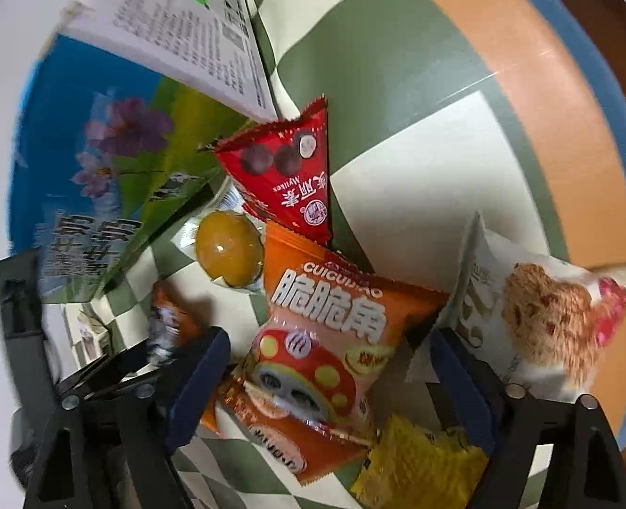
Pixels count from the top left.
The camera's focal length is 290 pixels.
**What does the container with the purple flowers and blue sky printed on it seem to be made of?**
It seems to be made of cardboard.

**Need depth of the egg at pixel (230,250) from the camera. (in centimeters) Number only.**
14.7

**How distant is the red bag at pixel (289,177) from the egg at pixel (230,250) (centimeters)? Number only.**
5.6

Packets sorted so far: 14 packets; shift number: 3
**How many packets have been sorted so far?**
14 packets

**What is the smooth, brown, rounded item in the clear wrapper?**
It looks like a packaged brown egg.

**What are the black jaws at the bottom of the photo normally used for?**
Gripping and picking up objects

